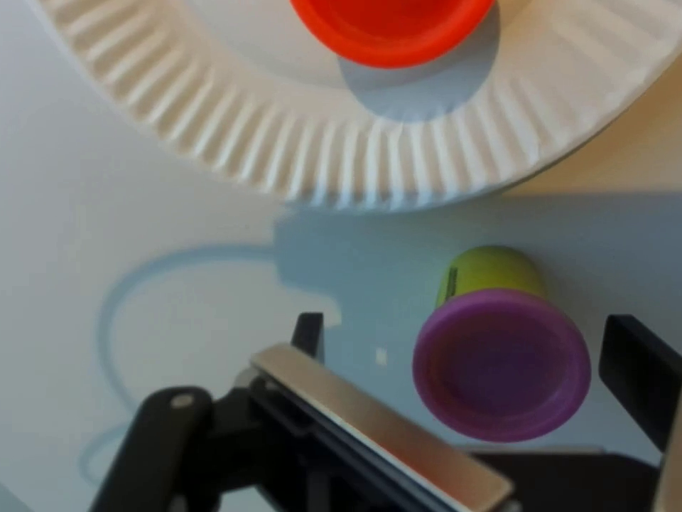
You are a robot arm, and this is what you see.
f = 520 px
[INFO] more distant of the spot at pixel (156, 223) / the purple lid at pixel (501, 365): spot at pixel (156, 223)
